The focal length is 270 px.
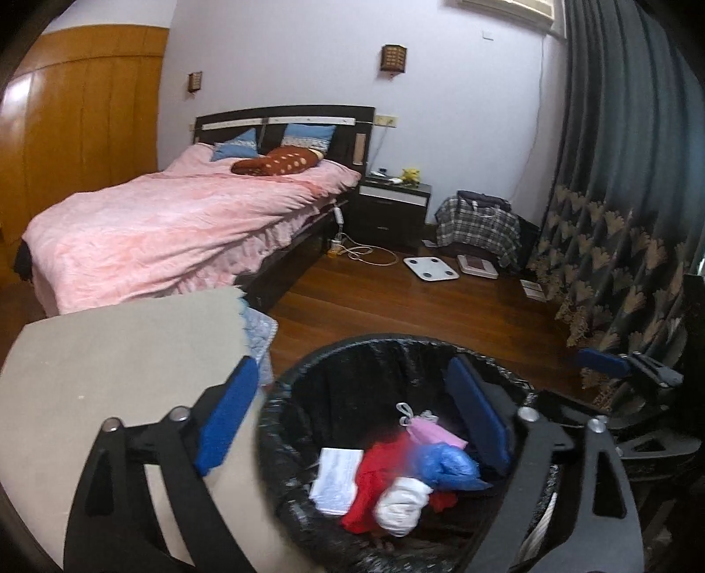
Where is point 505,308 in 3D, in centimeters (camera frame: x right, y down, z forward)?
(88.9, 11.5, 141.6)

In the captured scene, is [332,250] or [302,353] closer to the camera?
[302,353]

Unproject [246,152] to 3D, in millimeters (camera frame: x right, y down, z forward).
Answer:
(-896, -1138, 1931)

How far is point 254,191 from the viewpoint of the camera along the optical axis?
1.086 metres

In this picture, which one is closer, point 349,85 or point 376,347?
point 376,347

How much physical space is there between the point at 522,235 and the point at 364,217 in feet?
3.903

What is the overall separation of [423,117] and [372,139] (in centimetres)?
44.7

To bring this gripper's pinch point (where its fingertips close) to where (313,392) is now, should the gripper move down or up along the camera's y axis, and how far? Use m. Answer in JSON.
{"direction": "down", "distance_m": 0.092}

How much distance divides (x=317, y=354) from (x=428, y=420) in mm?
185

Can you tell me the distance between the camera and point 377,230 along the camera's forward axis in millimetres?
1882

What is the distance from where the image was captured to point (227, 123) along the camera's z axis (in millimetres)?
2068

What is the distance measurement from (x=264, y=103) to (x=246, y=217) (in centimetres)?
180.9

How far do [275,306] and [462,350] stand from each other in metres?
1.015

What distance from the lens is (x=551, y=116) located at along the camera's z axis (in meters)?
1.338

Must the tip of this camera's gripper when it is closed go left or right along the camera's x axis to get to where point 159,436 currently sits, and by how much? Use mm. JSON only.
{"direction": "left", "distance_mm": 63}

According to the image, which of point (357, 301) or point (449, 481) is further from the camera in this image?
point (357, 301)

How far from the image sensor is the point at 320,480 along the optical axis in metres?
0.276

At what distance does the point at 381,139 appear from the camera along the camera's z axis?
1.892 meters

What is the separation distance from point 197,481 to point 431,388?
0.386 meters

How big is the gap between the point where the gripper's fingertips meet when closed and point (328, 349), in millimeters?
220

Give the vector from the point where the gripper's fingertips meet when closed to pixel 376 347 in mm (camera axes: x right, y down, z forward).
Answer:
(31, 47, 244)

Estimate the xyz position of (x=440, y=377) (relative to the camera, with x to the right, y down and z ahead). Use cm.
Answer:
(13.2, 13.5, 38.5)

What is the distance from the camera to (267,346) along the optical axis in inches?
21.15

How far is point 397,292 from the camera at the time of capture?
146.0cm

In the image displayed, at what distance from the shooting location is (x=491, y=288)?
63.37 inches

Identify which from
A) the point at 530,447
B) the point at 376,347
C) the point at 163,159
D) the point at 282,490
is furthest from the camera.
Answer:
the point at 163,159

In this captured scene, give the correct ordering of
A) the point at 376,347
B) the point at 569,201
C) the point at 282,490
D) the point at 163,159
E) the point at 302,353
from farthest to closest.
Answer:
the point at 163,159 > the point at 569,201 > the point at 302,353 > the point at 376,347 > the point at 282,490
